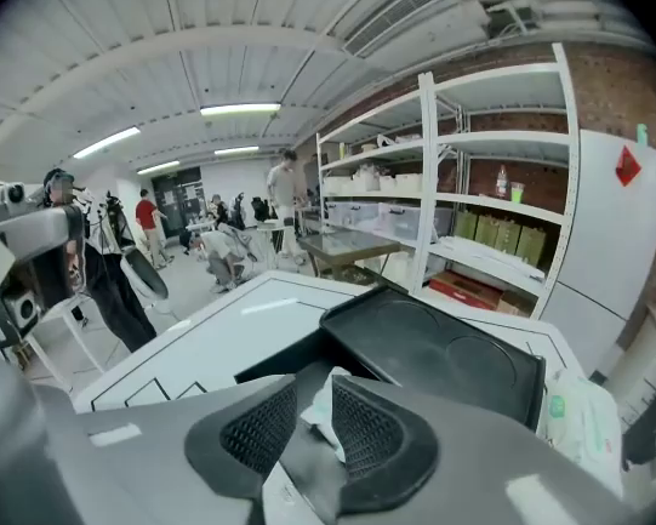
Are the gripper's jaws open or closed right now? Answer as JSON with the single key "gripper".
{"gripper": "open"}
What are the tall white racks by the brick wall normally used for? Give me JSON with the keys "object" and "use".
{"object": "shelving rack", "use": "storing boxes, bins and supplies"}
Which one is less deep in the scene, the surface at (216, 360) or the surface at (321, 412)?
The surface at (321, 412).
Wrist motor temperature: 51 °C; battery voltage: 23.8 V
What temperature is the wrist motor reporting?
The wrist motor is reporting 51 °C.
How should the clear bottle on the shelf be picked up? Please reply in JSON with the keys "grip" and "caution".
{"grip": "hold it gently around the middle and keep it upright", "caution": "avoid squeezing hard or knocking over the green cup next to it"}
